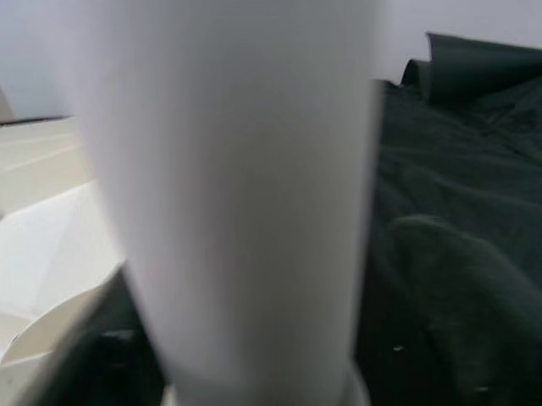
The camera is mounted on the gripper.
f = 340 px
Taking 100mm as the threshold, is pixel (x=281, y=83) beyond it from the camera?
nope

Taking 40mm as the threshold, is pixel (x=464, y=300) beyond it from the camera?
yep

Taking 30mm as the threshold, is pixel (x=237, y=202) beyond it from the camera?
yep

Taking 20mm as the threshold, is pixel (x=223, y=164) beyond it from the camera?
yep

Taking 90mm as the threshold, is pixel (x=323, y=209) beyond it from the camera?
nope

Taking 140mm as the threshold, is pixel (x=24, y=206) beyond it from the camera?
yep

